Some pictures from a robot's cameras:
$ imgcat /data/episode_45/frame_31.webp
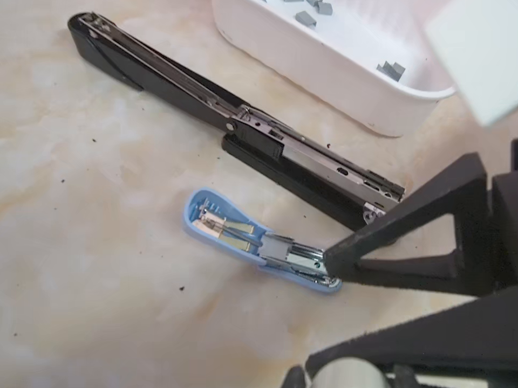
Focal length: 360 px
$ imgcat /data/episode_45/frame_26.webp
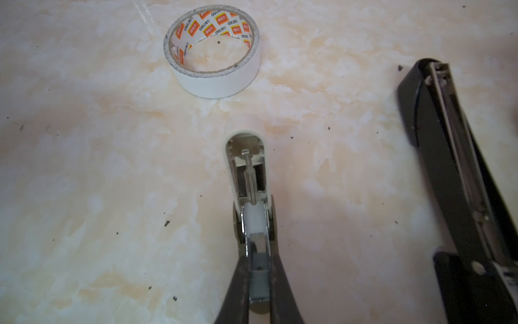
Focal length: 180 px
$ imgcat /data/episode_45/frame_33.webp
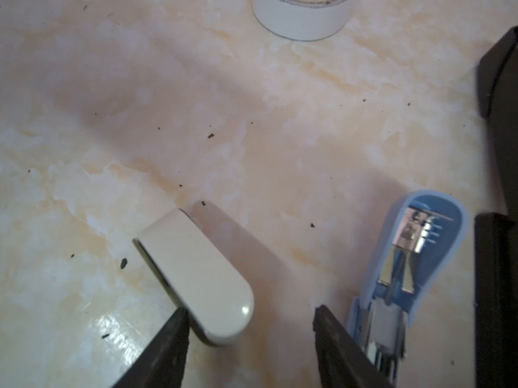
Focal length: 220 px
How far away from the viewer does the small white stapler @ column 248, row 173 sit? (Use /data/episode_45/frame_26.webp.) roughly 3.6 in
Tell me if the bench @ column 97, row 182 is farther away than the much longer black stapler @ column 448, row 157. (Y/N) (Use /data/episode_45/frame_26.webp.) Y
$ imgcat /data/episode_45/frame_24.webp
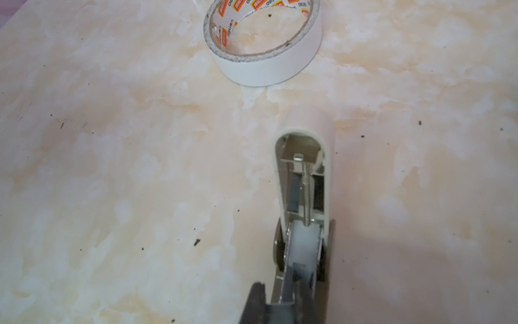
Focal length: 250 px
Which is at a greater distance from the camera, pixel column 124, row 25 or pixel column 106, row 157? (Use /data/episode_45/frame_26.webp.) pixel column 124, row 25
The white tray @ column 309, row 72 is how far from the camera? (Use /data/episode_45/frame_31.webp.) roughly 12.1 in
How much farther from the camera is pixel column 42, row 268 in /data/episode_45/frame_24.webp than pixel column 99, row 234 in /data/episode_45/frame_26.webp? 1.8 in
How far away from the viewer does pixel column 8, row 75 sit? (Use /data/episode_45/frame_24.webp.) roughly 11.8 in
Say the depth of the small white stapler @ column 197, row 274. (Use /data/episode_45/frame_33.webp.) roughly 3.4 in
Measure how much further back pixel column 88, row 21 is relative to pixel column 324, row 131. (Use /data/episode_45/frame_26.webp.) roughly 2.6 in
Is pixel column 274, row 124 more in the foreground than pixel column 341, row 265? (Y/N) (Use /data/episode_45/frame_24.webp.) N
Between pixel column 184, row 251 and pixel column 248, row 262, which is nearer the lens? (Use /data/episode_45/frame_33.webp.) pixel column 184, row 251
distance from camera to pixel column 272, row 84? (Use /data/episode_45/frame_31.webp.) roughly 13.2 in
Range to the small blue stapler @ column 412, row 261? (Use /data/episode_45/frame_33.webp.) roughly 4.2 in
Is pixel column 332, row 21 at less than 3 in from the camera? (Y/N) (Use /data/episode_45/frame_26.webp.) N
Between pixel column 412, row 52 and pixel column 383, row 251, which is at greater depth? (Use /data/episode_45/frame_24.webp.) pixel column 412, row 52
